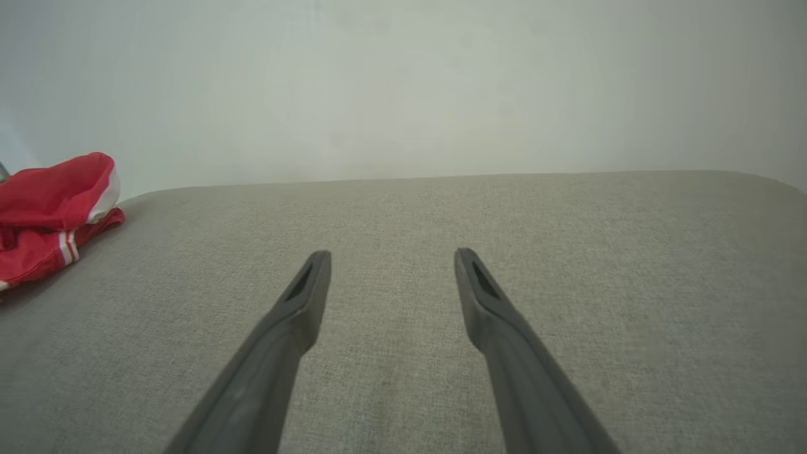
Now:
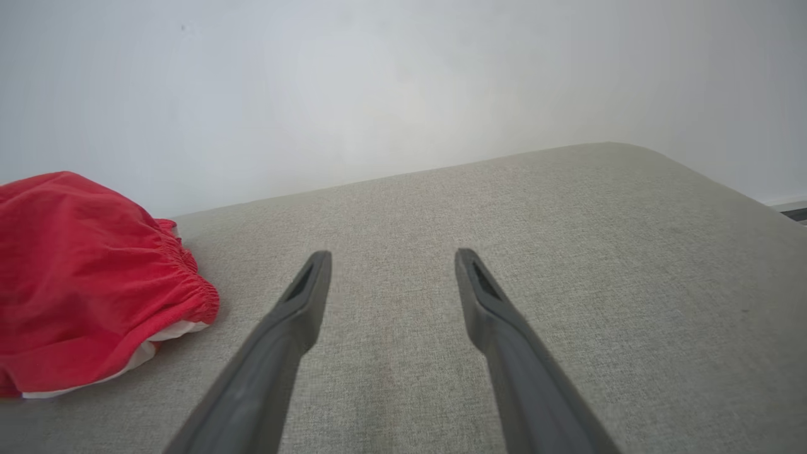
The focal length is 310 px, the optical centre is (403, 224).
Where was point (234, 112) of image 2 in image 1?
[349, 94]
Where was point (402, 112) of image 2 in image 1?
[512, 112]
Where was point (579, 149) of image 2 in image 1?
[715, 175]
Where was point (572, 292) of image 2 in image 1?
[730, 326]
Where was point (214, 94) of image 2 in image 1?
[334, 75]
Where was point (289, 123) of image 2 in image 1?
[397, 110]
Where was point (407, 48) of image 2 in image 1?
[532, 47]
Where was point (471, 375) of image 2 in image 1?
[620, 390]
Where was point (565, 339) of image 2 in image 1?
[724, 373]
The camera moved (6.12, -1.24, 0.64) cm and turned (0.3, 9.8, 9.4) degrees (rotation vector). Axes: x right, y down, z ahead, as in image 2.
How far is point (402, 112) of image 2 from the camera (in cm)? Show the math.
In image 1: (512, 112)
Lens distortion: small
Without the rotation = (512, 112) rotated by (-0.3, -9.8, -9.4) degrees = (437, 107)
Disparity in x = 437 - 402 = 35 px
Pixels from centre = 437 - 403 = 34 px
Depth = (focal length * move right - pixels from centre * move ahead) / disparity = (310 * 6.12 - 34 * 0.64) / 35 = (1897.2 - 21.76) / 35 = 1875.44 / 35 = 53.6 cm
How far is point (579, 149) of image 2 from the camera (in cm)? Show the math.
In image 1: (715, 175)
Lens distortion: too large to triangulate
Estimated depth ~ 40.8 cm
